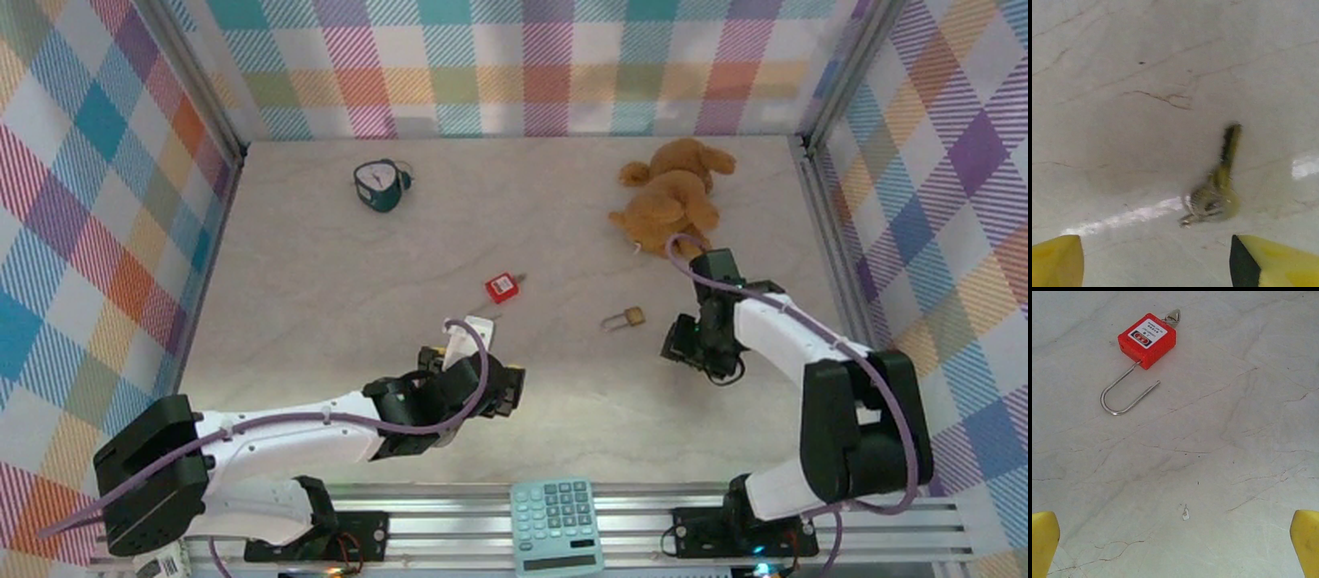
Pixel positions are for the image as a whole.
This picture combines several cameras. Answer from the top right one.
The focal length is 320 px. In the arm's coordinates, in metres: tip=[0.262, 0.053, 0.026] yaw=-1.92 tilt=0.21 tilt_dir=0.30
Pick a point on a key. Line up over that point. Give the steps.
Key: at (1218, 179)
Spot straight below the gripper: (1162, 220)
Offset right in the picture ≈ 0.018 m
Offset up in the picture ≈ 0.016 m
Picture right, in the arm's axes = (cos(yaw), sin(yaw)) = (cos(-1.92), sin(-1.92)) = (-0.342, -0.940)
Picture up, in the arm's axes = (-sin(yaw), cos(yaw)) = (0.940, -0.342)
Move = offset right × picture right + offset up × picture up = 0.018 × (-0.342, -0.940) + 0.016 × (0.940, -0.342) = (0.009, -0.022) m
New position = tip + move = (0.262, 0.053) + (0.009, -0.022) = (0.271, 0.031) m
Distance to move = √(0.009² + (-0.022)²) = 0.024 m
Already lined up (within 0.02 m)? 0.024 ≥ 0.02, so no
